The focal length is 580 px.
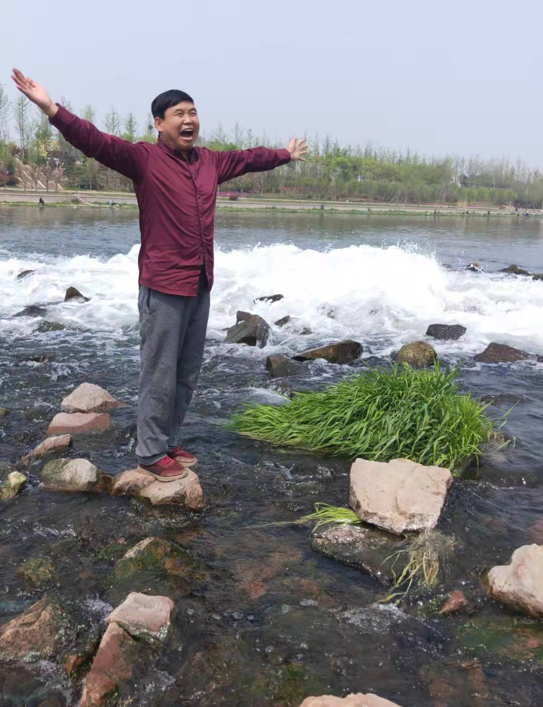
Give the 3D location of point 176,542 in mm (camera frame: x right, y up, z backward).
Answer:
(-533, -1058, -3242)

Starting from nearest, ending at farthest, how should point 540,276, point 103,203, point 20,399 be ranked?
point 20,399 → point 540,276 → point 103,203

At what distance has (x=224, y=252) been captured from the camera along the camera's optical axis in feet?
62.3

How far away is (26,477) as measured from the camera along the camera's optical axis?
12.5 feet

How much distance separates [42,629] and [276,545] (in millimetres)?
1296

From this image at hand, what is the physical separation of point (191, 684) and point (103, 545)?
111cm

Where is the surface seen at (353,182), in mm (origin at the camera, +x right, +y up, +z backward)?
(11223, 23552, -79562)

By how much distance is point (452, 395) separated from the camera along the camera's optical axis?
4766 millimetres

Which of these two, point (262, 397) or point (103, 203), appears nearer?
point (262, 397)

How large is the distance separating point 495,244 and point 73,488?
2895 cm

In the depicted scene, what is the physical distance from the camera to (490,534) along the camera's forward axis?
136 inches

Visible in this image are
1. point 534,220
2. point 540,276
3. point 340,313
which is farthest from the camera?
point 534,220

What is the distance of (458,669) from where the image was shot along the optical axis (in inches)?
94.7

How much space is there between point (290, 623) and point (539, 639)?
43.4 inches

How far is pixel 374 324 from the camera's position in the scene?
31.7ft

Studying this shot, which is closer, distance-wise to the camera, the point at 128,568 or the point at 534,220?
the point at 128,568

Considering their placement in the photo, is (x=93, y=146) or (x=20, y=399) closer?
(x=93, y=146)

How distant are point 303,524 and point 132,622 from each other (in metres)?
1.36

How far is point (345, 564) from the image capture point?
3123 mm

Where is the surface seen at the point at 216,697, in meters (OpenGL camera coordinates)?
(-0.21, -1.34, -2.25)

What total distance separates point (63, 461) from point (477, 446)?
2988 mm

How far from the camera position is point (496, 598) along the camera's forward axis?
9.32ft

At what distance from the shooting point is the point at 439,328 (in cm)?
880
